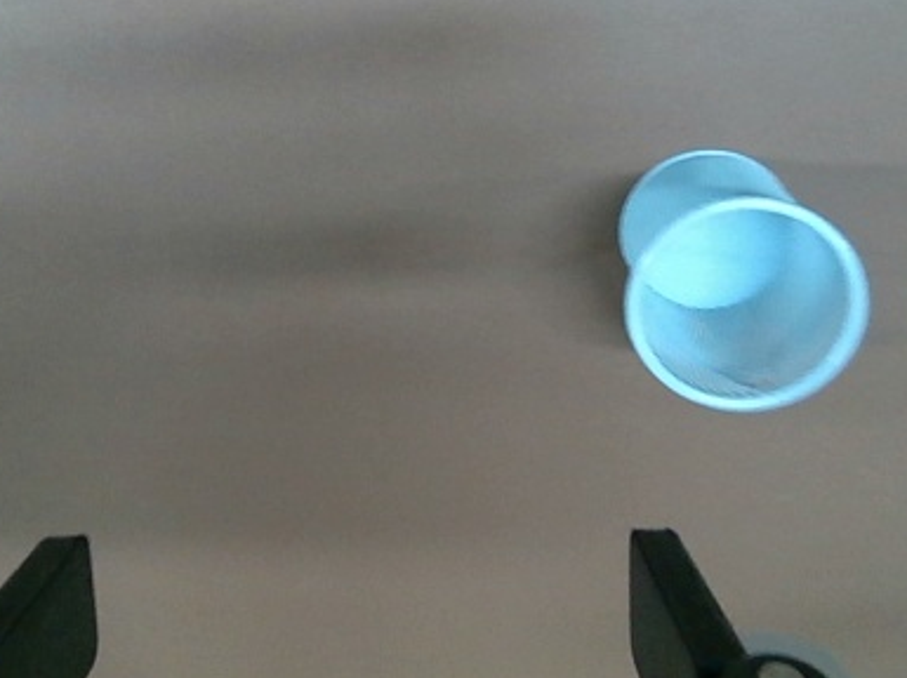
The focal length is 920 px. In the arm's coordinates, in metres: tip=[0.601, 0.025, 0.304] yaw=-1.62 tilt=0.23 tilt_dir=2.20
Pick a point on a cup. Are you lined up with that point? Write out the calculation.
Cup: at (743, 283)
Where the gripper would land: (502, 179)
Gap right in the image ≈ 0.119 m
Gap up in the image ≈ -0.048 m
Image right, in the arm's axes = (cos(yaw), sin(yaw)) = (cos(-1.62), sin(-1.62)) = (-0.049, -0.999)
Image up, in the arm's axes = (-sin(yaw), cos(yaw)) = (0.999, -0.049)
Move = gap right × image right + gap up × image up = 0.119 × (-0.049, -0.999) + (-0.048) × (0.999, -0.049) = (-0.054, -0.117) m
Goal = tip + move = (0.601, 0.025) + (-0.054, -0.117) = (0.547, -0.092) m
Length of the move = √((-0.054)² + (-0.117)²) = 0.129 m
Lined up (within 0.02 m)? 0.129 ≥ 0.02, so no
